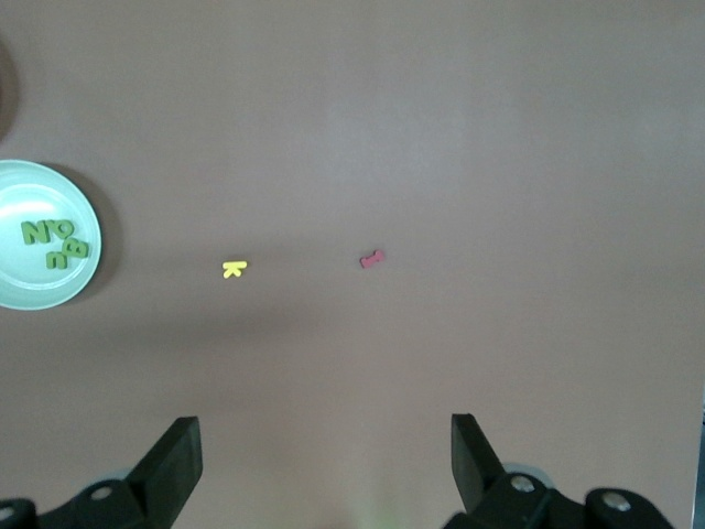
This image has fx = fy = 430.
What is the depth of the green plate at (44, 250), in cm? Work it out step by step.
True size: about 18.5 cm
Edge pixels: (51, 169), (51, 306)
Size in the image = 306 - 169 = 137 px
Distance = focal length * true size / size in the image = 430 * 18.5 / 137 = 58.1 cm
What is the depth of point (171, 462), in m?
0.124
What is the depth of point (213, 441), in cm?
66.1
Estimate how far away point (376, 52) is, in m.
0.580
